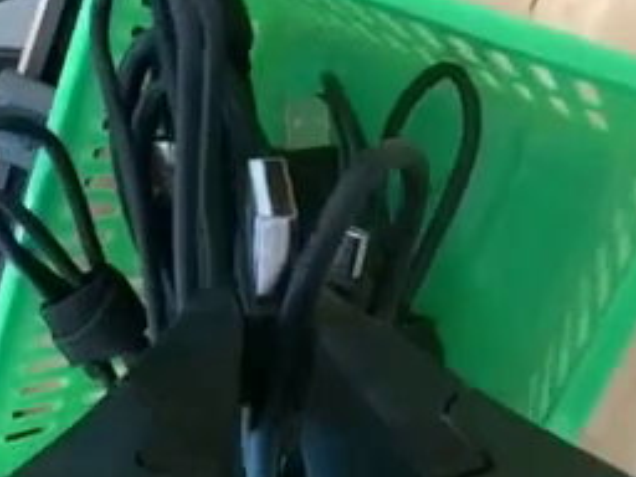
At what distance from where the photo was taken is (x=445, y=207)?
176 millimetres

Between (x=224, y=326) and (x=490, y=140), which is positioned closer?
(x=224, y=326)

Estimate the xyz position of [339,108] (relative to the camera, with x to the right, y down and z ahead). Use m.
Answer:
(0.004, -0.029, 0.183)

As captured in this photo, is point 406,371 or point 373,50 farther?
point 373,50

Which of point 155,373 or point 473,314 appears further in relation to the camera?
point 473,314

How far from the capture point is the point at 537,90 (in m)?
0.153

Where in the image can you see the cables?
(217, 217)

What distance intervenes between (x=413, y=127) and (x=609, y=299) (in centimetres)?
7.3

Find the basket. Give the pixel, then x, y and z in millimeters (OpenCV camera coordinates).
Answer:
[590, 155], at (53, -17, 169)

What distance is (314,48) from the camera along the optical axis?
189 mm

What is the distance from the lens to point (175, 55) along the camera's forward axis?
134mm

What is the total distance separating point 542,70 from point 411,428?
0.079 metres

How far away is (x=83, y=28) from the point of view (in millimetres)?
154

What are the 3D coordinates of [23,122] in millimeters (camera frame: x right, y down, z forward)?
(-57, -22, 148)

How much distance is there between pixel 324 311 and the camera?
9.5 cm

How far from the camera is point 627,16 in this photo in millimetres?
167

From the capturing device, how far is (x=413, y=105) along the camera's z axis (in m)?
0.179

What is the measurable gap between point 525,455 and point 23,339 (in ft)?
0.452

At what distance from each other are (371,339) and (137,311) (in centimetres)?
8.6
